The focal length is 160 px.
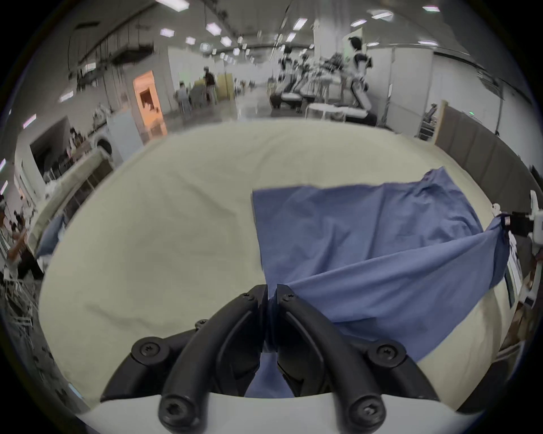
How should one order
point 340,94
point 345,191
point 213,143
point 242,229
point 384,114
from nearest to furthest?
1. point 242,229
2. point 345,191
3. point 213,143
4. point 384,114
5. point 340,94

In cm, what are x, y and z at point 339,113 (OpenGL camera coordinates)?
(58.1, 89.8, -111.0)

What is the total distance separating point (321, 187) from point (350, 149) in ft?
0.91

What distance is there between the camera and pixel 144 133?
11.877 ft

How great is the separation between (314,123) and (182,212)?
2.337 feet

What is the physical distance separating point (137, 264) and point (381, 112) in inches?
159.86

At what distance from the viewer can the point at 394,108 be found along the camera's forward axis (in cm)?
197.6

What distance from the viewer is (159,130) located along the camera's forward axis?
3313mm

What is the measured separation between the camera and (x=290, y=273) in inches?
6.79

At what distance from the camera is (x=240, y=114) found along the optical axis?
3.14m

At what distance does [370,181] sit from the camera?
331mm

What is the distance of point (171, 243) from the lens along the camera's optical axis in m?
0.23

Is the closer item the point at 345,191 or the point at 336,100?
the point at 345,191

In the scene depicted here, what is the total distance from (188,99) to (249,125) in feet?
20.08

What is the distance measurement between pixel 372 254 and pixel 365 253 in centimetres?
1.3

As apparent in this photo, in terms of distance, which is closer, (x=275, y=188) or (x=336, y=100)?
(x=275, y=188)

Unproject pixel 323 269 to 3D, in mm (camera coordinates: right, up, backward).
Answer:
(60, -60, -173)

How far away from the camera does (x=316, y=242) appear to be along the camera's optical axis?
0.20m

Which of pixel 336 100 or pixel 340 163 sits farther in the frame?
pixel 336 100

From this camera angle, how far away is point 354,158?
41.0cm

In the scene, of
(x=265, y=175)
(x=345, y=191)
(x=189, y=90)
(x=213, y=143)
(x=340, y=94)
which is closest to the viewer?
(x=345, y=191)

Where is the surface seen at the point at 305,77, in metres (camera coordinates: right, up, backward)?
(0.943, 3.981, -3.350)

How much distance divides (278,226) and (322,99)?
486.7cm
